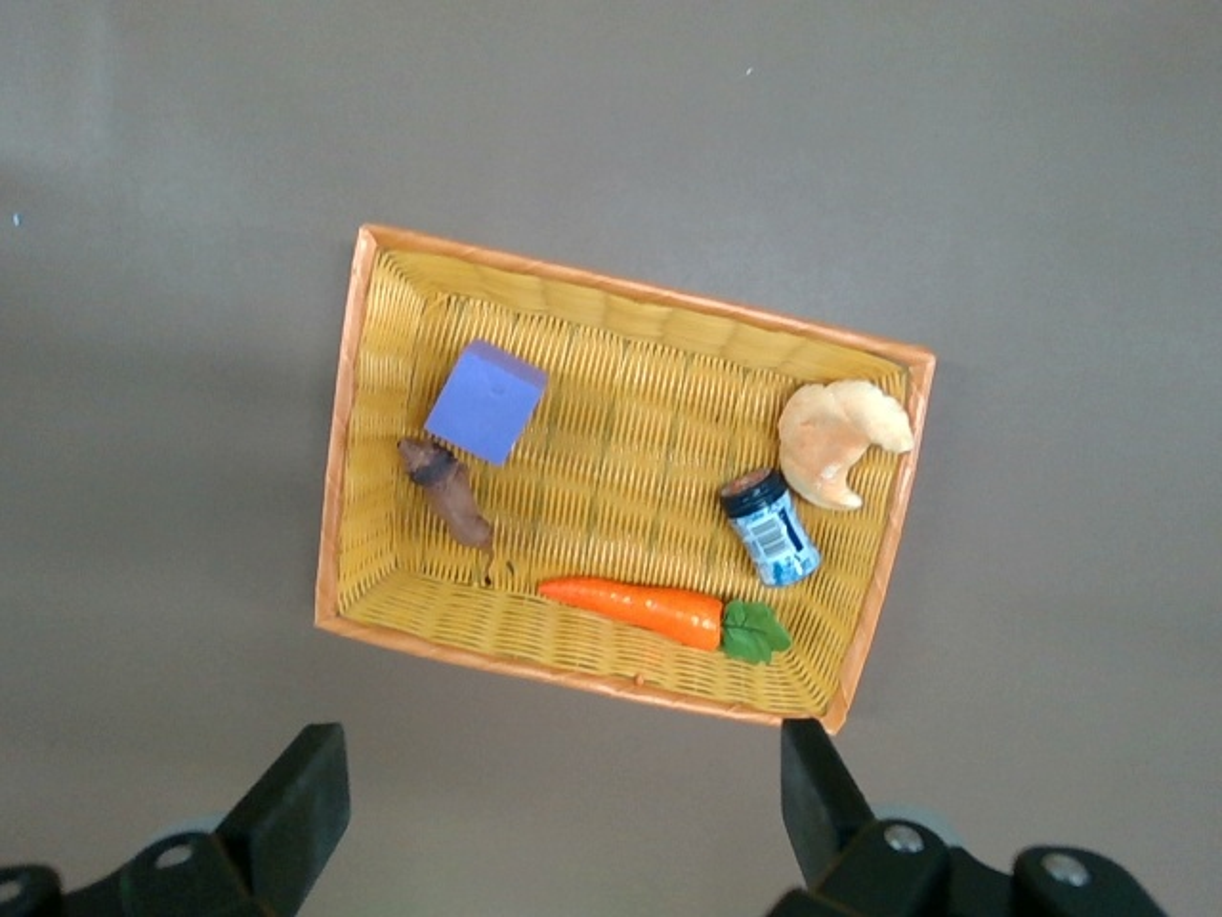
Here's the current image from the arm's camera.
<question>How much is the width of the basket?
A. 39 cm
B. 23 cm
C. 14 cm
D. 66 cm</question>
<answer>A</answer>
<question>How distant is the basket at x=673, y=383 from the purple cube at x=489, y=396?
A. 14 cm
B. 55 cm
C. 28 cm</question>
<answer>A</answer>
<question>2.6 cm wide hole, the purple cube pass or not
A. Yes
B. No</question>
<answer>B</answer>
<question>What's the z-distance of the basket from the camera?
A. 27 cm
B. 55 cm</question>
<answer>B</answer>
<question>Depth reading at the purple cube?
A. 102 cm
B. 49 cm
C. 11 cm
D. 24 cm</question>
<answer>B</answer>
